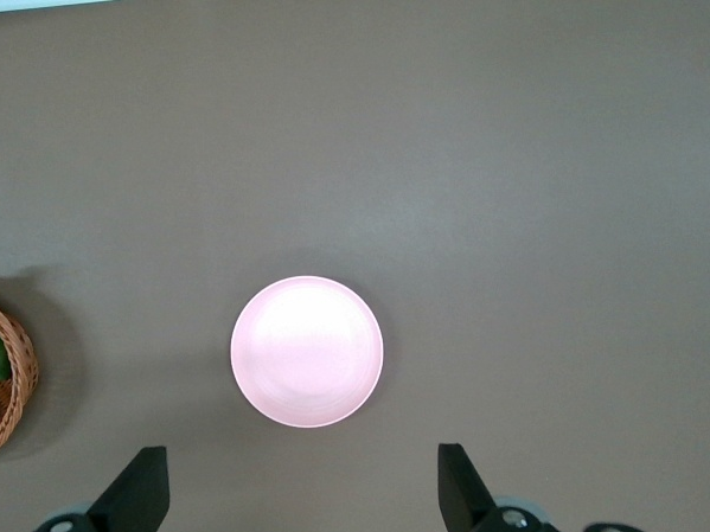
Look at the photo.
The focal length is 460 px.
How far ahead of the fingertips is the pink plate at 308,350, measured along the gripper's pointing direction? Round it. about 44 centimeters
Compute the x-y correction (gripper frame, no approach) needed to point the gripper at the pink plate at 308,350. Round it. 2 centimeters to the left, then 8 centimeters down
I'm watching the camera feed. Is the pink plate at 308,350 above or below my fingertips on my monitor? above
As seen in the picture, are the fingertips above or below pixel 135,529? above
